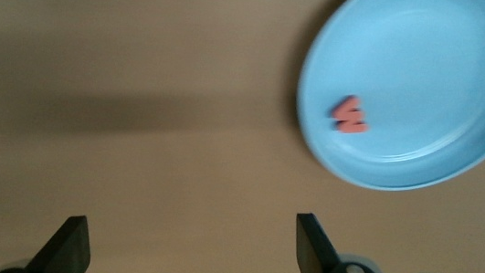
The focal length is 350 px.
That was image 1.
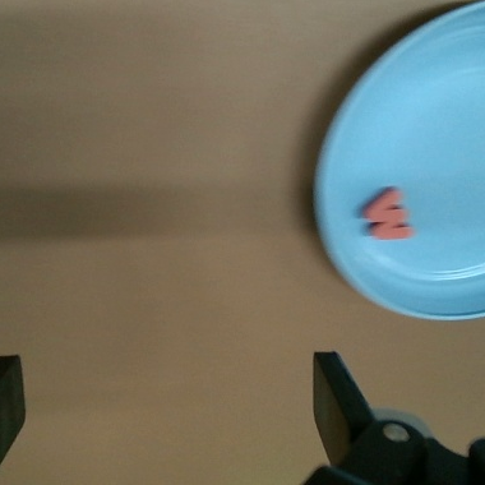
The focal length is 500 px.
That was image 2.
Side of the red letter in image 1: right.
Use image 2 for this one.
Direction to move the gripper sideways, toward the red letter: right.
